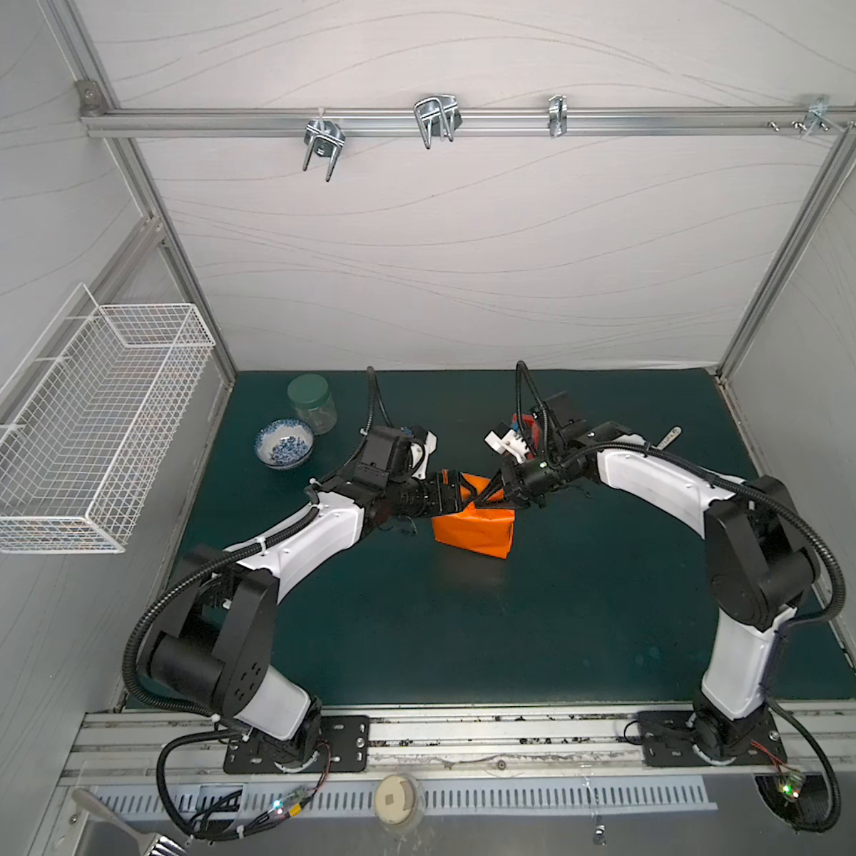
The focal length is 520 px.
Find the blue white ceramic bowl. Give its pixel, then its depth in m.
(284, 444), 1.095 m
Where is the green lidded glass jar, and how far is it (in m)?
(310, 395), 1.056 m
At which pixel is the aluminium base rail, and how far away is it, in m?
(105, 747), 0.760 m
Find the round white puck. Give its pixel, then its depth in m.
(395, 794), 0.620 m
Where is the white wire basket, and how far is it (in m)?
(52, 460), 0.682 m
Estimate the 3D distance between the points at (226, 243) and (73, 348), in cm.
38.8
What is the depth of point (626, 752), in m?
0.75
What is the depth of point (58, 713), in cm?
72.1
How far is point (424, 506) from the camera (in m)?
0.79
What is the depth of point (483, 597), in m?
0.91
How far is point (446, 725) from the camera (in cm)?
77.4
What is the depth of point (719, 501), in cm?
53.1
